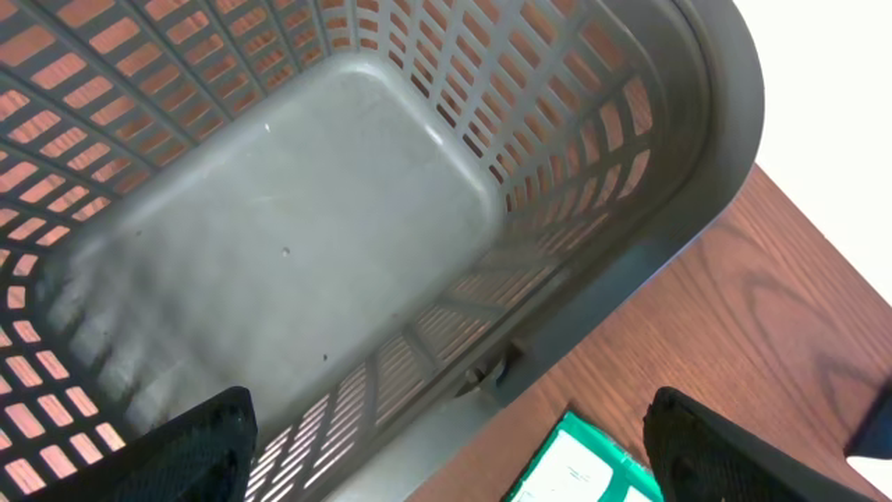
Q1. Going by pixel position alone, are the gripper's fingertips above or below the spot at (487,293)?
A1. below

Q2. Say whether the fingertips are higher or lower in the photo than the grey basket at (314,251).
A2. lower

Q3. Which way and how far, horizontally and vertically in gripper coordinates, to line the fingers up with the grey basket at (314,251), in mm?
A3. left by 119, down by 104

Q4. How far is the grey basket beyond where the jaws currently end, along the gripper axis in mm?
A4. 288

